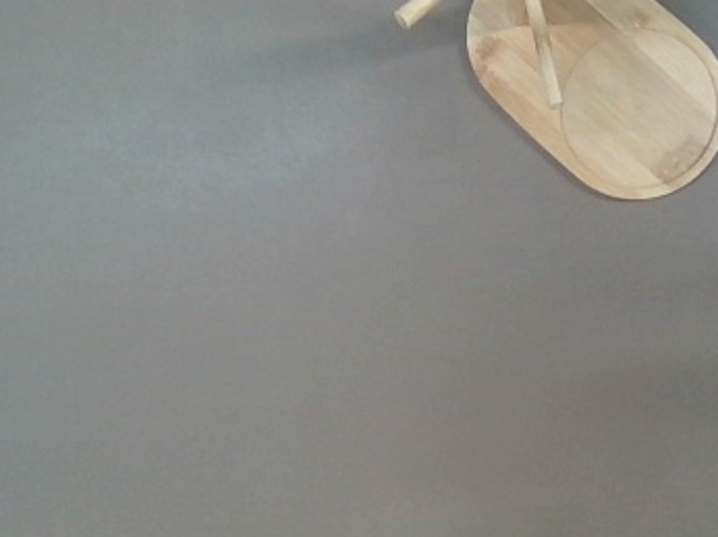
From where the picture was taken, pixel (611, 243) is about 62.0 cm away.
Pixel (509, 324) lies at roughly 64.1 cm from the camera.
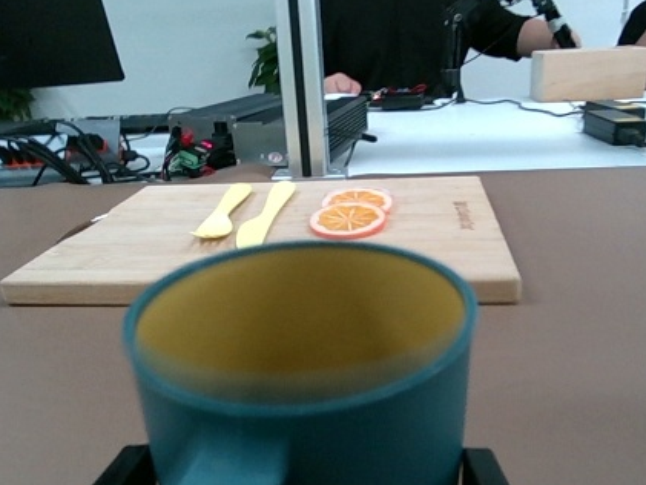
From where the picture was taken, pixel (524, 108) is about 104.9 cm away.
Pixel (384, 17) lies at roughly 134.7 cm from the camera.
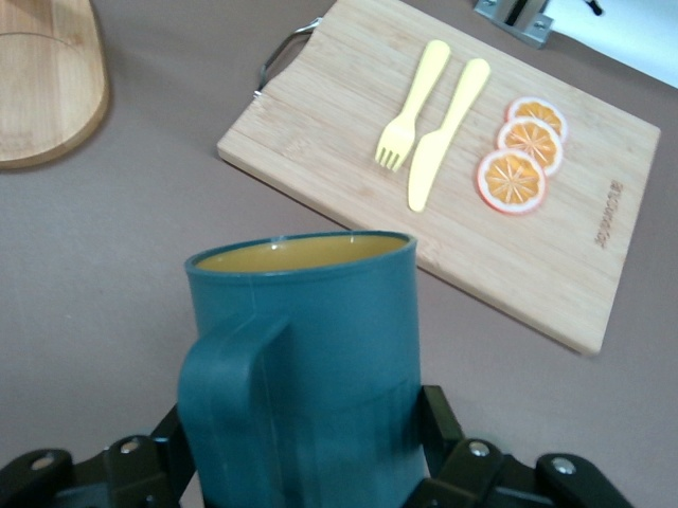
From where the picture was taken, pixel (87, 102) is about 33.0 cm away.
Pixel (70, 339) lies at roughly 27.3 cm from the camera.
